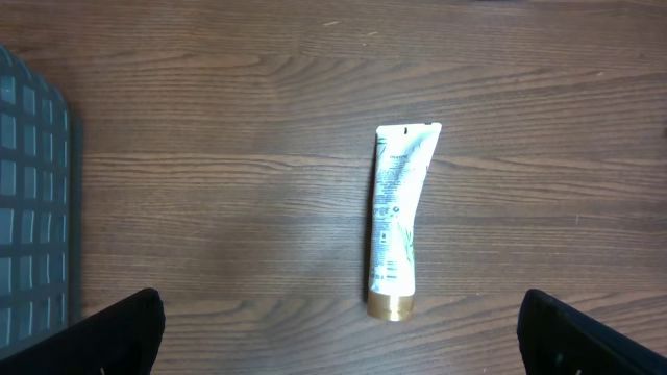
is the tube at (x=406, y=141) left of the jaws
no
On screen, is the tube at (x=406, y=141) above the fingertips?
yes
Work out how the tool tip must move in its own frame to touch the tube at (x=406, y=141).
7.9 cm right, then 4.5 cm down, then 28.8 cm forward
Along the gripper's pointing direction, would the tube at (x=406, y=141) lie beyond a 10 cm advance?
yes
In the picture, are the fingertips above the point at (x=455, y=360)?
yes
